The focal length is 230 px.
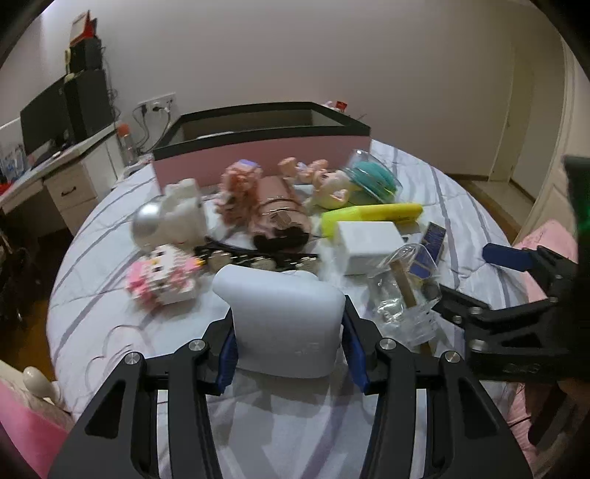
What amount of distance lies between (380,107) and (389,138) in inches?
11.18

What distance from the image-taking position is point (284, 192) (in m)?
0.174

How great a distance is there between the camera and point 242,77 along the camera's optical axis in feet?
3.398

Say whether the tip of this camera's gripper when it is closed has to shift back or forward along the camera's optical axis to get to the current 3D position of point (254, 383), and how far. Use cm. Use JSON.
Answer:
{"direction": "back", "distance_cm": 3.0}

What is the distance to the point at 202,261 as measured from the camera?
0.487ft

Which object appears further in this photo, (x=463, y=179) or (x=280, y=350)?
(x=463, y=179)

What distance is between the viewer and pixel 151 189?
25.5 centimetres

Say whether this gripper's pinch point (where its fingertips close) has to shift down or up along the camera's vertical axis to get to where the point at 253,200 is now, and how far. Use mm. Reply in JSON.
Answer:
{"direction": "up", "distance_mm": 68}

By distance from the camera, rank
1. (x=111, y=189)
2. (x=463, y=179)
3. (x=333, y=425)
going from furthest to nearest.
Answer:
(x=463, y=179) → (x=111, y=189) → (x=333, y=425)

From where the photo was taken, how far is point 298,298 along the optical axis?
0.080m

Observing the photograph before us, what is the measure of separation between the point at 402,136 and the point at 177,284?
6.400 feet

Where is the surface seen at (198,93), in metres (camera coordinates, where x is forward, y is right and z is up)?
(1.029, -0.524, 0.866)

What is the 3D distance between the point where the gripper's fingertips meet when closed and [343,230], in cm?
6.9

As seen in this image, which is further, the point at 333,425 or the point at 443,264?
the point at 443,264

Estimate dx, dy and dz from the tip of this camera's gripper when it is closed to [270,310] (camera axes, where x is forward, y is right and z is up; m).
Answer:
(-0.050, -0.007, 0.010)

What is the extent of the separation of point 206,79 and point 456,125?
2187 millimetres

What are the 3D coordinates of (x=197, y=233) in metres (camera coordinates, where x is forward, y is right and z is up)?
(0.161, -0.069, 0.007)

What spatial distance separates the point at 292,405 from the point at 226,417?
3.4 cm

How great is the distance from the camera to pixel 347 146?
0.272m

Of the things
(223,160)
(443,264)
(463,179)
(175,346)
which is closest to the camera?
(175,346)

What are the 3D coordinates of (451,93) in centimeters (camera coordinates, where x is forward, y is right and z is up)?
(130.9, 146.3, 134.6)

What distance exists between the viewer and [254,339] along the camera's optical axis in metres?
0.085

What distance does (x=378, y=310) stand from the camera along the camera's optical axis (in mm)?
132

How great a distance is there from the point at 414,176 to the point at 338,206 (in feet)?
0.540

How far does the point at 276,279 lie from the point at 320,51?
1.516 meters

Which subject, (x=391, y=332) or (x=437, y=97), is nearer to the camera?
(x=391, y=332)

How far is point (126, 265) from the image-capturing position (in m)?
0.157
